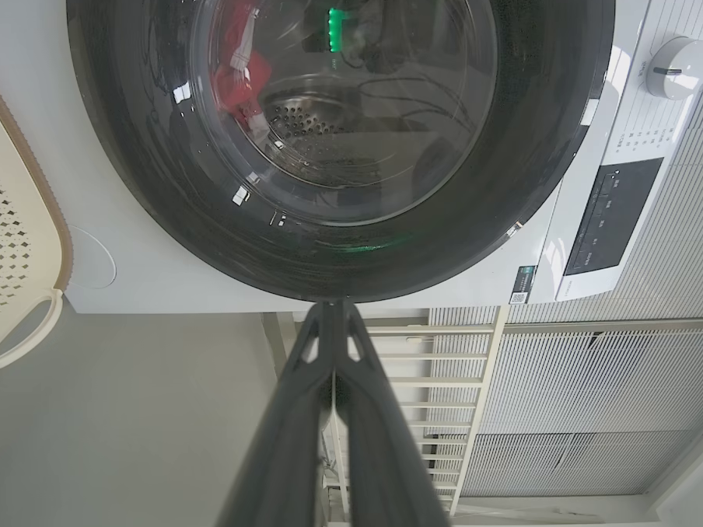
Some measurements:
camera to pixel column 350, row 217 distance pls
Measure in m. 0.477
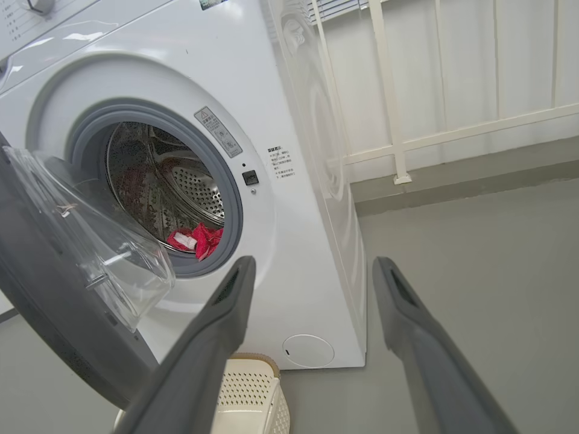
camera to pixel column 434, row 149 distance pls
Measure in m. 1.381
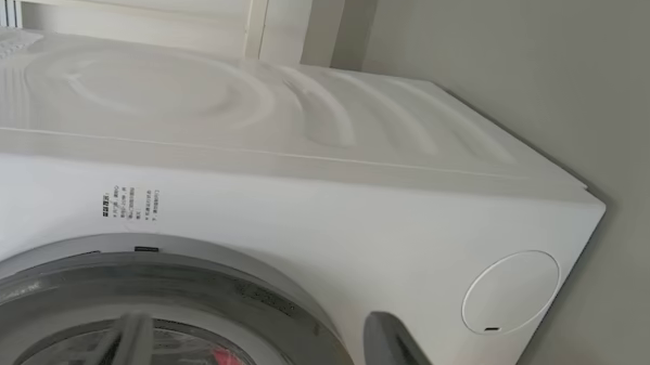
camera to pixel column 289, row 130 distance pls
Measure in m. 0.581
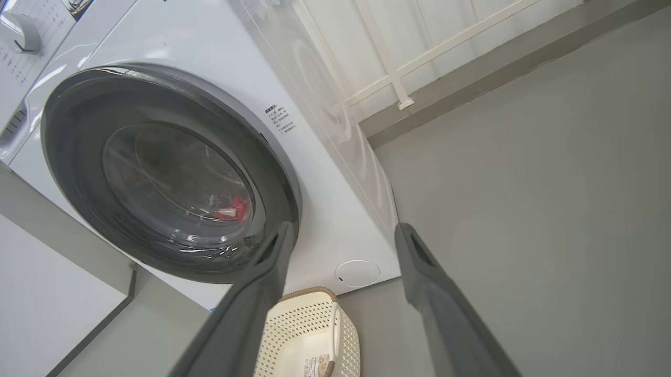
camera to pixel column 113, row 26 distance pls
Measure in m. 0.345
